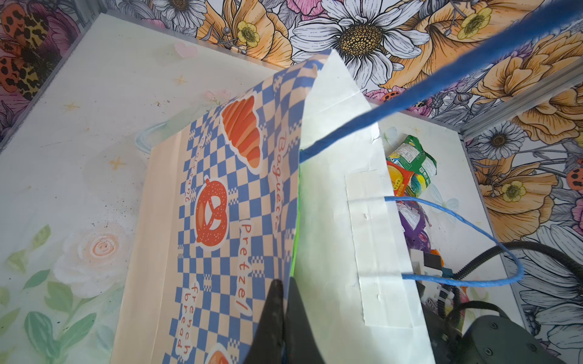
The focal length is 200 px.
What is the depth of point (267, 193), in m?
0.12
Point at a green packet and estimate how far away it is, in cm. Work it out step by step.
Position in the image: (410, 157)
Edge pixels: (397, 148), (428, 185)
Size in pixels = √((428 − 397)² + (185 − 148)²) = 48 px
Physical size ≈ 12.2 cm
Distance from the camera = focal length × physical size / size in pixels = 200 × 12.2 / 48 = 50.8 cm
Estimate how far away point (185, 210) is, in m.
0.19
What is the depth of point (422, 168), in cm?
54.6
